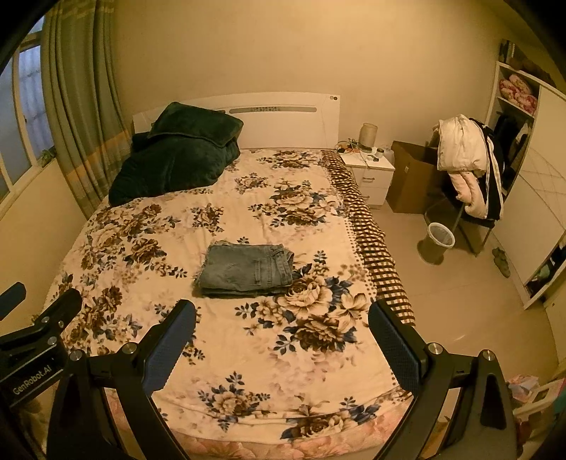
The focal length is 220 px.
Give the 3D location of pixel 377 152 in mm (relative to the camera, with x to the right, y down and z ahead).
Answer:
(917, -821, 1790)

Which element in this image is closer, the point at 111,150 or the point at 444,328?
the point at 444,328

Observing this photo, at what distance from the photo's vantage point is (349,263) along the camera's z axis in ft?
2.93

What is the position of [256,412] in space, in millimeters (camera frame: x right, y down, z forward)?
(-76, 540, 516)

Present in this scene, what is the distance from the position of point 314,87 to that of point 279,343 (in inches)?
71.80

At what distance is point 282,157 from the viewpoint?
1621 millimetres

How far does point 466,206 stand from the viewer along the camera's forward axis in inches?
48.74

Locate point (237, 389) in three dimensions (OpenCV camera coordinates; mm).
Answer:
(-136, 473, 557)

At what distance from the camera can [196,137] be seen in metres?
1.36

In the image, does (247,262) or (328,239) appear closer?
(247,262)

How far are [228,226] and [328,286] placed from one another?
1.866 feet

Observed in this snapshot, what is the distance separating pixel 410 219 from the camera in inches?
75.35

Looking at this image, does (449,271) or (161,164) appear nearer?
(161,164)

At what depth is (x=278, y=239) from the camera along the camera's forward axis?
996 millimetres

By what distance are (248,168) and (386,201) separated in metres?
1.47

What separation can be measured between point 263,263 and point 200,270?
285mm

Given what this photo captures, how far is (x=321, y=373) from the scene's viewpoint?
59.2 cm

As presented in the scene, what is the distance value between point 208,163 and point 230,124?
1.472ft

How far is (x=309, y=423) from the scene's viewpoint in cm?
49.3

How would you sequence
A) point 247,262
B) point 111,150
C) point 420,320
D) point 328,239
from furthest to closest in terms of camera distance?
1. point 111,150
2. point 420,320
3. point 328,239
4. point 247,262

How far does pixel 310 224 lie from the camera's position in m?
1.07

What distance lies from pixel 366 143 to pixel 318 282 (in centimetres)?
159.4

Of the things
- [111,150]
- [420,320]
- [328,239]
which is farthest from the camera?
[111,150]
